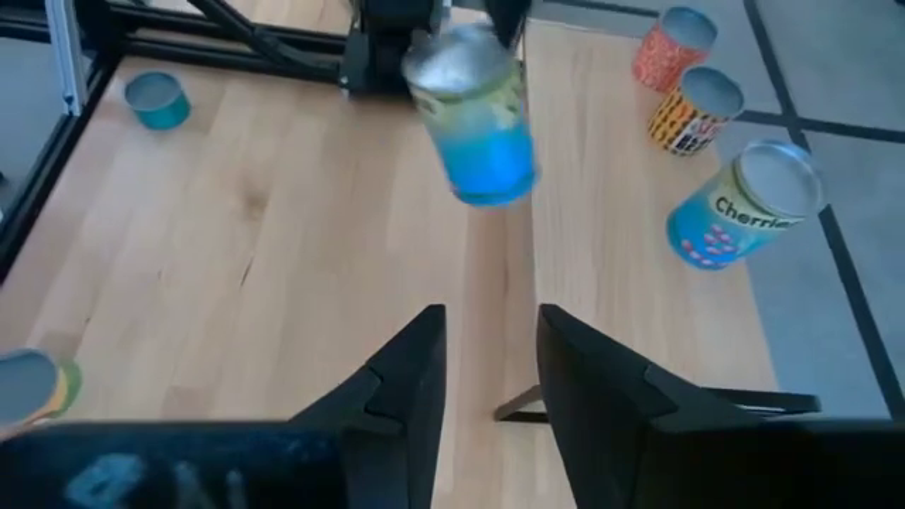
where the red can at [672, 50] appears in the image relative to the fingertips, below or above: Above.
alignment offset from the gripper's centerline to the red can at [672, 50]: Right by 0.206 metres; up by 0.084 metres.
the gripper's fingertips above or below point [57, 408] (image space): Above.
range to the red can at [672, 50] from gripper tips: 0.448 metres.
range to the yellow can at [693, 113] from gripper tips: 0.388 metres.
